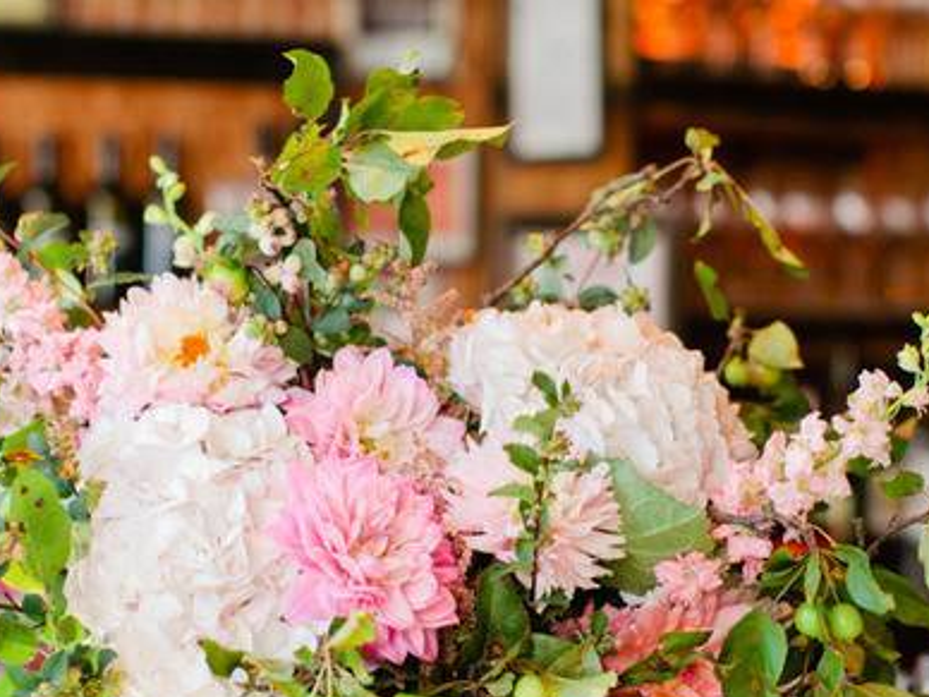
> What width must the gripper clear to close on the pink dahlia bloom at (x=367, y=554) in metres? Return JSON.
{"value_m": 0.11}
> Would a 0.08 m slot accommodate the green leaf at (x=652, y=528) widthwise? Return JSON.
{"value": true}
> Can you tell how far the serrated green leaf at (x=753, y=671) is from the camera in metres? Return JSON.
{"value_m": 1.38}
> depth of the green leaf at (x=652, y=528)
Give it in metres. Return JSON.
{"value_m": 1.39}
